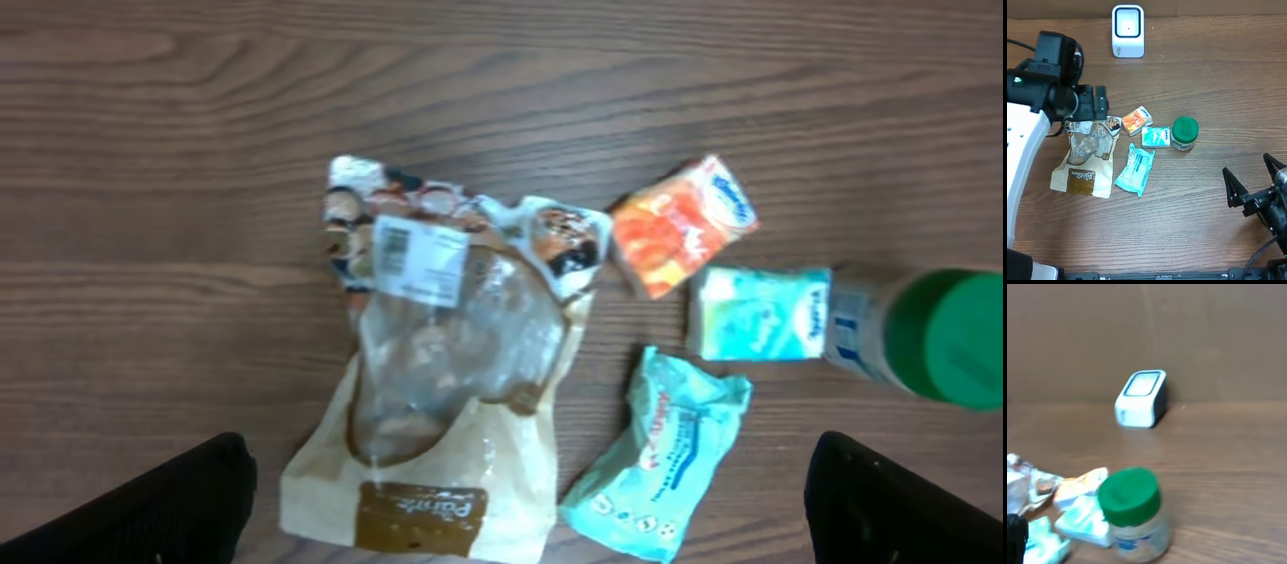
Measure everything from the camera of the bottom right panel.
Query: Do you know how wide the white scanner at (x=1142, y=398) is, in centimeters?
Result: 11.1 cm, roughly.
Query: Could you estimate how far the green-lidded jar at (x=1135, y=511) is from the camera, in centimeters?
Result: Somewhere near 25.1 cm.
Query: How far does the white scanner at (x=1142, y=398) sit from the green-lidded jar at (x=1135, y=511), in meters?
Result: I get 0.340 m.
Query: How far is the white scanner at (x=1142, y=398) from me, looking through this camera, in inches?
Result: Approximately 22.0 in.
